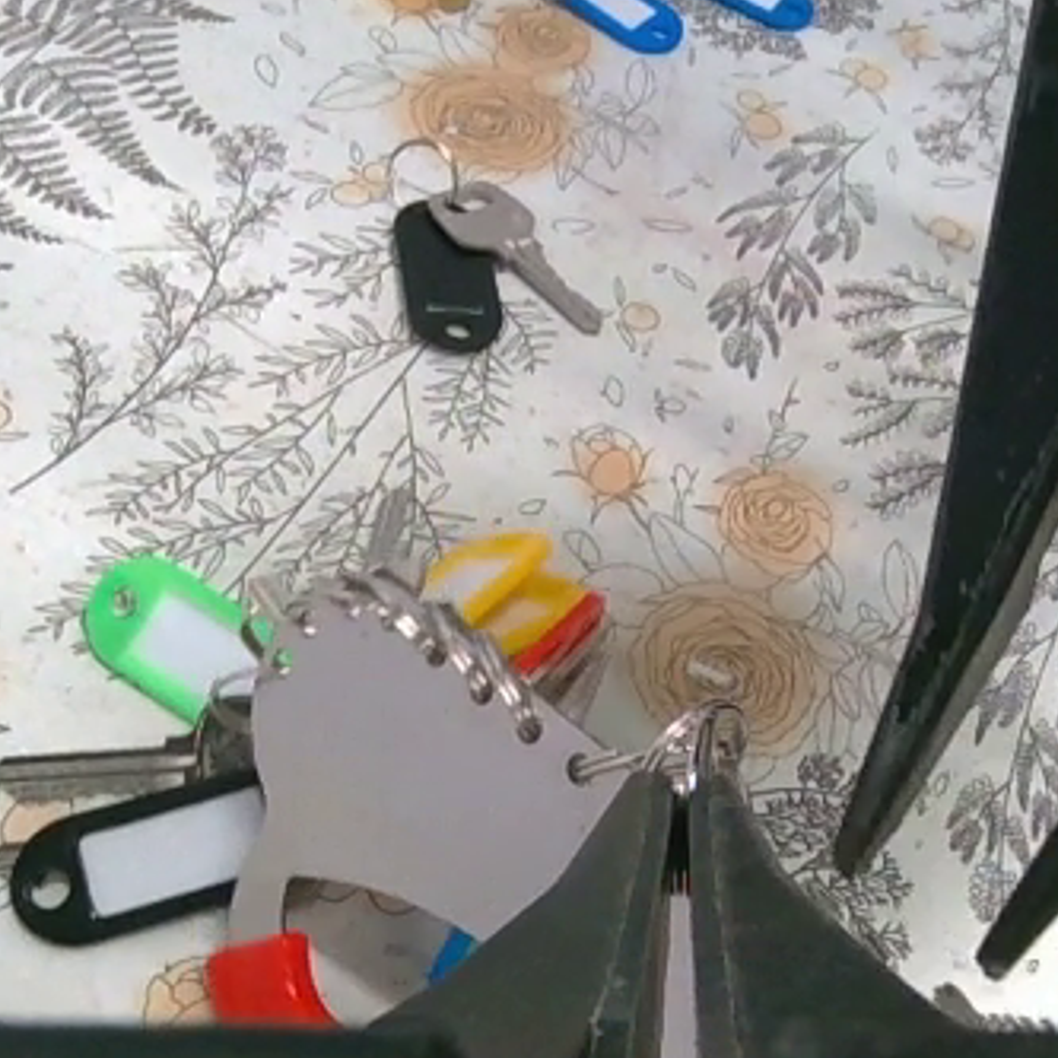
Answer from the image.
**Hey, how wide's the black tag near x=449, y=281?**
2.2 cm wide.

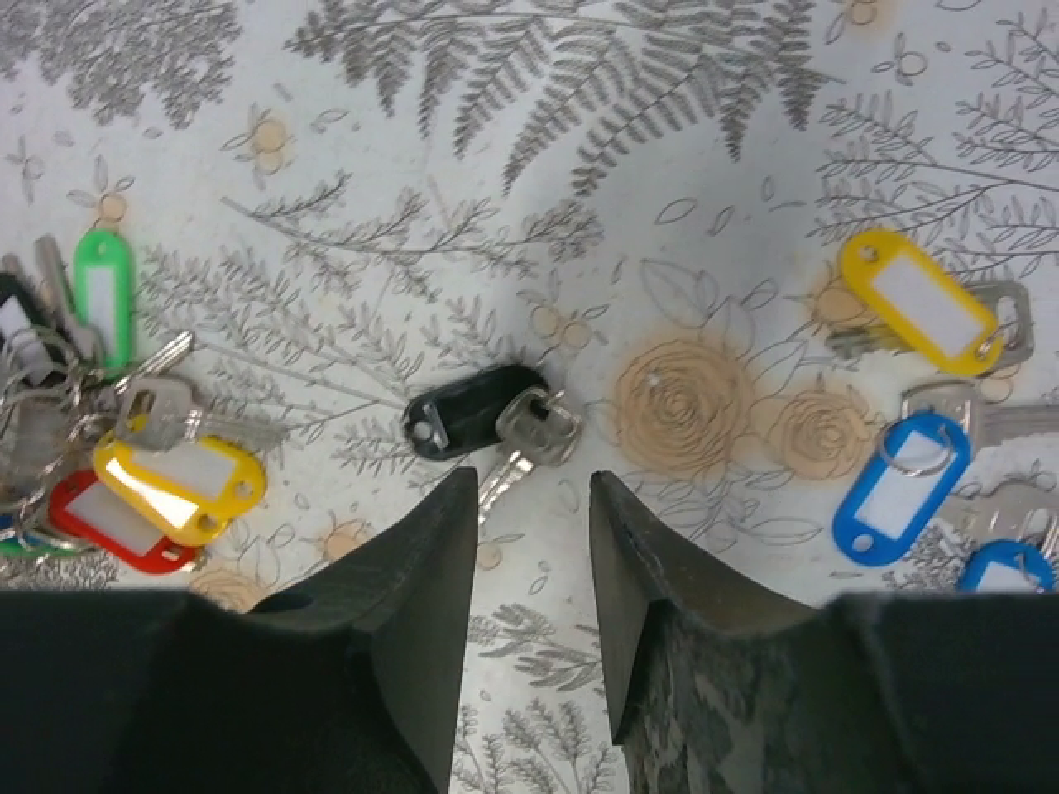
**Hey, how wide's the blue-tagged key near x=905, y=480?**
2.2 cm wide.

